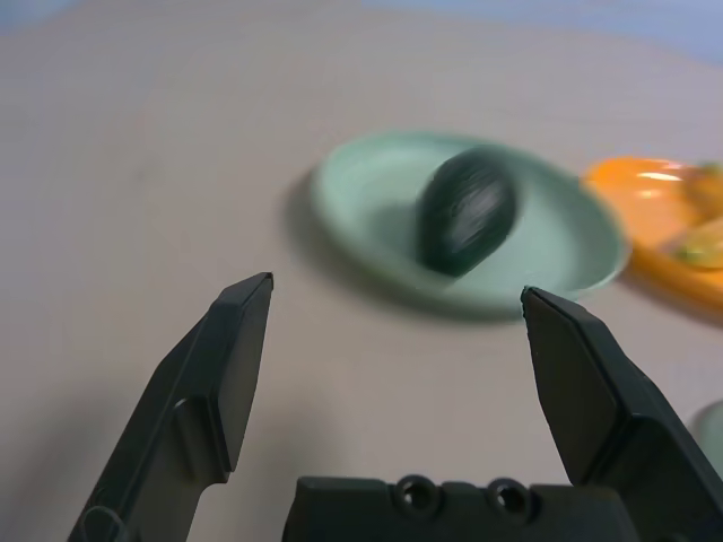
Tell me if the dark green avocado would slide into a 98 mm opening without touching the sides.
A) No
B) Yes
B
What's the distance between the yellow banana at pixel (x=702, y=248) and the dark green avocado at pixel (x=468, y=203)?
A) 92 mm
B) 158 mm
B
